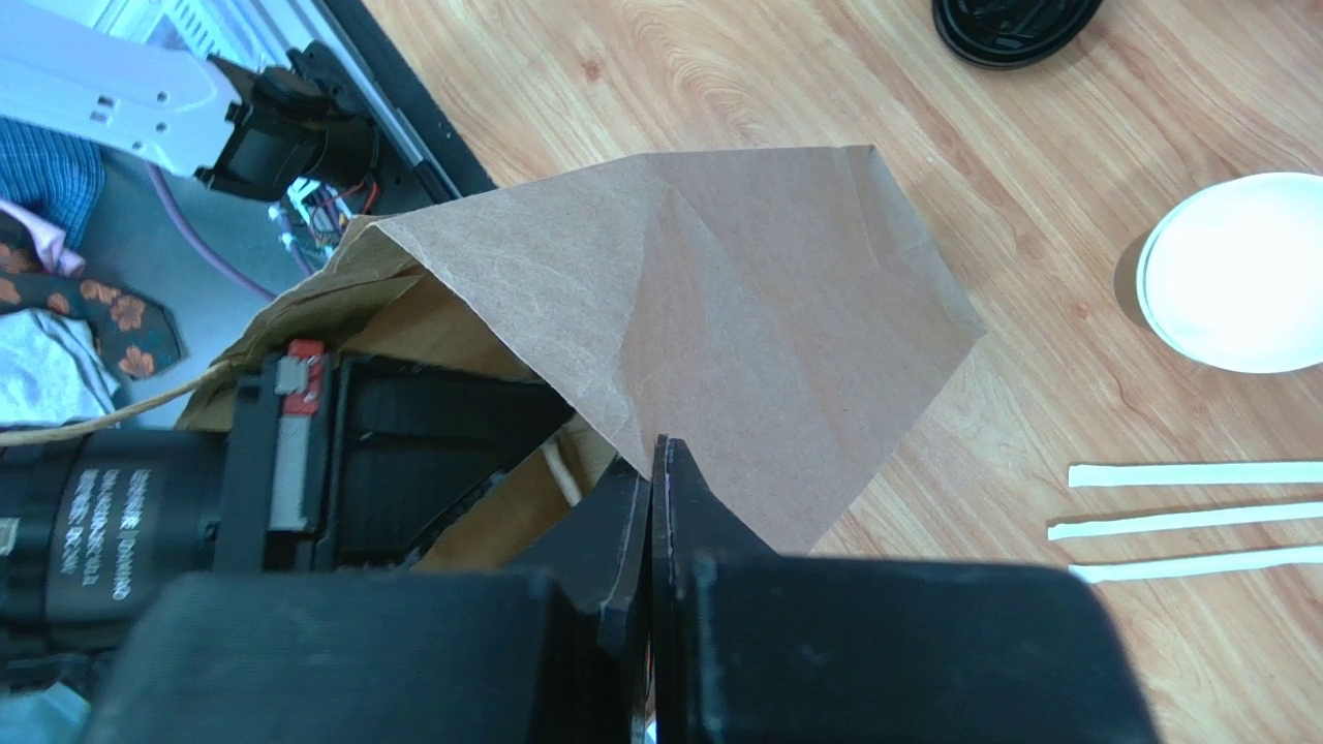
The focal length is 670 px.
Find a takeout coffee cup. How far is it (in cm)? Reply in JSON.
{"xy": [1220, 280], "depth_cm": 29.9}
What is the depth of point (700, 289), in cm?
16.7
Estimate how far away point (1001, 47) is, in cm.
38.8
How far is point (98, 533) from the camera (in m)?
0.153
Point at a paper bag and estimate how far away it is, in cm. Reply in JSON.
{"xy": [718, 287], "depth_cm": 17.4}
